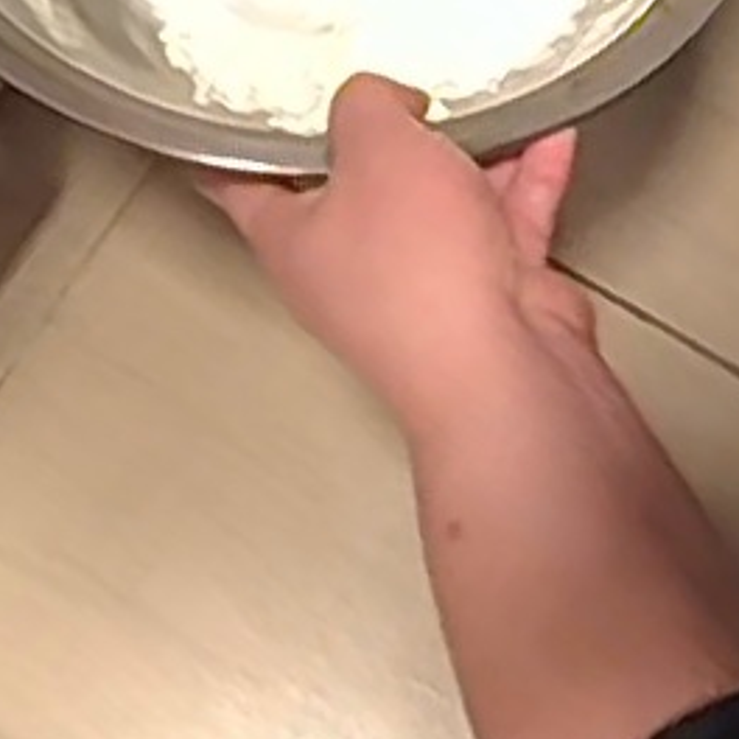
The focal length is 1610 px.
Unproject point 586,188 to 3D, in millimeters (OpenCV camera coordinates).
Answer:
(99, -83, 732)

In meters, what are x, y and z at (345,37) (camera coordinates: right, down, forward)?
(-0.008, -0.109, 0.523)

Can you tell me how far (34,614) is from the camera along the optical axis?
0.689 metres

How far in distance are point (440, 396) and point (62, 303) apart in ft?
1.342

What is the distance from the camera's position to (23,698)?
26.85 inches

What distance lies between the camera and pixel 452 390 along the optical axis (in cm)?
34.8

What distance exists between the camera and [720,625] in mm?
335

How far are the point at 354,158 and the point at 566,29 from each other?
0.551ft

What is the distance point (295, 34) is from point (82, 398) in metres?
0.249

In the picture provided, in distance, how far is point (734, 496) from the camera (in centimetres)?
69.5

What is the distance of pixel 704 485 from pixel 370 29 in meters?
0.276

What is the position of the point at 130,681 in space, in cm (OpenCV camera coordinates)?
(-10.0, 13.0, 68.6)

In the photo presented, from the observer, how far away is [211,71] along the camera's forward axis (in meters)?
0.528

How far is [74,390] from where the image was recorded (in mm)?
714

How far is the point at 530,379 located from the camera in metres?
0.348

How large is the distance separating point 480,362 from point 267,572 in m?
0.366

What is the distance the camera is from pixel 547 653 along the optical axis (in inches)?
12.82
